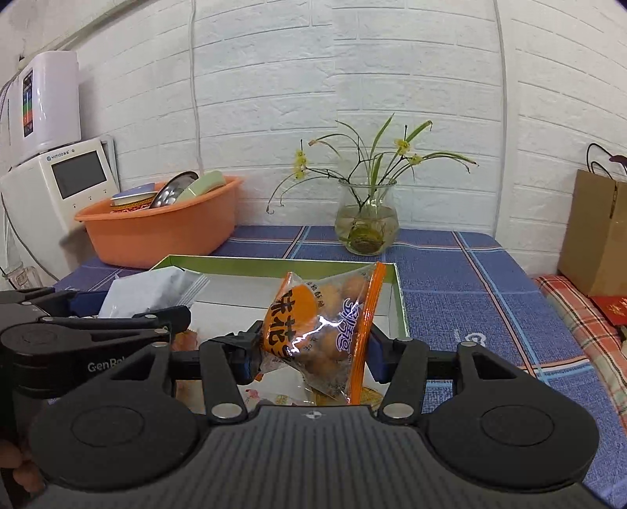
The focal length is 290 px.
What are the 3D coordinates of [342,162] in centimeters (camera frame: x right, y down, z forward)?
(5.5, -18.3, 56.3)

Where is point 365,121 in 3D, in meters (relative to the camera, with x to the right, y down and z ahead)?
(0.098, -0.258, 0.522)

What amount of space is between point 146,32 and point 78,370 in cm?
80.7

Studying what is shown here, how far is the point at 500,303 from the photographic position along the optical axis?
1.074ft

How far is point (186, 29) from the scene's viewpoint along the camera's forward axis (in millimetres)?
480

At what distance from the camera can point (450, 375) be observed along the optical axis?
3.17 inches

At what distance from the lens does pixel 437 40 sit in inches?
16.50

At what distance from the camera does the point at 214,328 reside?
31.9cm

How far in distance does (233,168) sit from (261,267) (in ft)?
1.227

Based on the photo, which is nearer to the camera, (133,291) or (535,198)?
(133,291)

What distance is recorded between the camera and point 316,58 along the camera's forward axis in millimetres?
484

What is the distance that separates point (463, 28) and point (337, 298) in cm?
61.1

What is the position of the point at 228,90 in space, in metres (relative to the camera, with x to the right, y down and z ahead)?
(-0.185, -0.353, 0.539)

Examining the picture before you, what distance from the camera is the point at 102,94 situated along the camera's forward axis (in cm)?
57.6

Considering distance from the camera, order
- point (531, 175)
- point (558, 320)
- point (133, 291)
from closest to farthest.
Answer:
point (133, 291) < point (558, 320) < point (531, 175)

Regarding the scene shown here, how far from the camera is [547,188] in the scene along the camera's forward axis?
19.00 inches

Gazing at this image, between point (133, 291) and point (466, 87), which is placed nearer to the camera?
point (133, 291)

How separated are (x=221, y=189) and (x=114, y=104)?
514mm

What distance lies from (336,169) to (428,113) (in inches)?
8.64

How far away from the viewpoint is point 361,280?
0.409ft

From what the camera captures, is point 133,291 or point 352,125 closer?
point 133,291

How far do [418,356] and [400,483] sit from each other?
49 mm

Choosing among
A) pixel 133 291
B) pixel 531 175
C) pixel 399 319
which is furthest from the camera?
pixel 531 175
